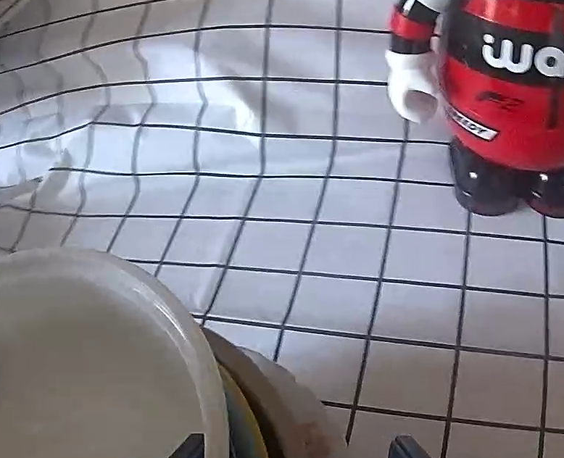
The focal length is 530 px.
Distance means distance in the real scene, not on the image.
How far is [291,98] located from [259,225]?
0.090 meters

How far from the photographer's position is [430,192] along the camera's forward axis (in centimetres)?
34.3

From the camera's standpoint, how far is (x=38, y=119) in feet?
1.455

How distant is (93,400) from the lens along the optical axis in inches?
6.02

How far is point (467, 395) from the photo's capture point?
0.825 ft

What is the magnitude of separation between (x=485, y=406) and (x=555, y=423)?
38 mm

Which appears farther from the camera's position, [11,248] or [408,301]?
[11,248]

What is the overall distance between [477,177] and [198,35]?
0.213 metres

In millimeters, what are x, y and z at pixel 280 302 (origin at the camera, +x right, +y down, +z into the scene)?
(-1, 43, 313)

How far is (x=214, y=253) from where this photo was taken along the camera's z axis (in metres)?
0.350

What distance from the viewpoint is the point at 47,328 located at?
0.498ft

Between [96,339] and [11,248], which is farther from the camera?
[11,248]

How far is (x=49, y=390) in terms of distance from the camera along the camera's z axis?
5.92 inches

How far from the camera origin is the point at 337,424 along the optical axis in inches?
10.11

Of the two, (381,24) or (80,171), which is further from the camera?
(80,171)

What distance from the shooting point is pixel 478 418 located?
0.242 m

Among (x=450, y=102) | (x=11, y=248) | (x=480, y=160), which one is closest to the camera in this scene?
(x=450, y=102)

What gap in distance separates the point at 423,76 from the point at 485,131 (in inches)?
1.68

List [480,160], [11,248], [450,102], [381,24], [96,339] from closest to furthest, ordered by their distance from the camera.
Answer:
[96,339] < [450,102] < [480,160] < [381,24] < [11,248]

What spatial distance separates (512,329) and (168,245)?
0.744 feet

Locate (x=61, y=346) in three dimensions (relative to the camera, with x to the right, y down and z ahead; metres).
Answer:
(-0.068, 0.034, 0.154)

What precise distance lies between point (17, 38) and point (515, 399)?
1.514 ft

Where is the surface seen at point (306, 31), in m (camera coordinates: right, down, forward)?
(0.016, -0.138, 0.359)
